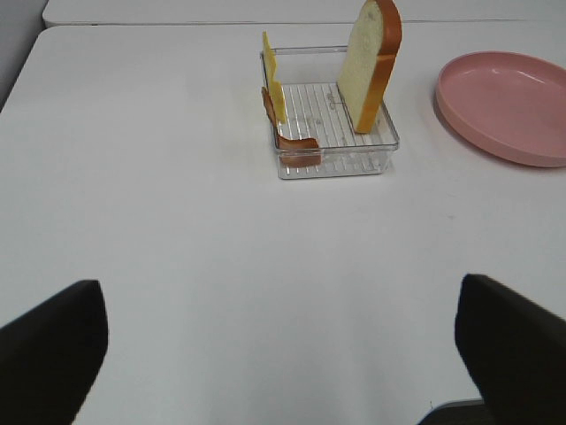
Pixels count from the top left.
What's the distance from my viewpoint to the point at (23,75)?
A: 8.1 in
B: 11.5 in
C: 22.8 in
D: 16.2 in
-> C
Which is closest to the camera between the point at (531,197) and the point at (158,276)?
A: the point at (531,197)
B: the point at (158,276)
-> B
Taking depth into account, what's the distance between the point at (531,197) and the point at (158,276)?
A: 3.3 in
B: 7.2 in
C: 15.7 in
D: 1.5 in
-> C
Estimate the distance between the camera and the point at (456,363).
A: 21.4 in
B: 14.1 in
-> B
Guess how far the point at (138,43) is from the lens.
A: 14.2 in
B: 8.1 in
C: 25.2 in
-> C
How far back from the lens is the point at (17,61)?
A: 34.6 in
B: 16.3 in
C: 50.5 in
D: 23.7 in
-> D
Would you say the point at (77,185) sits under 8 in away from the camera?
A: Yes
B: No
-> B
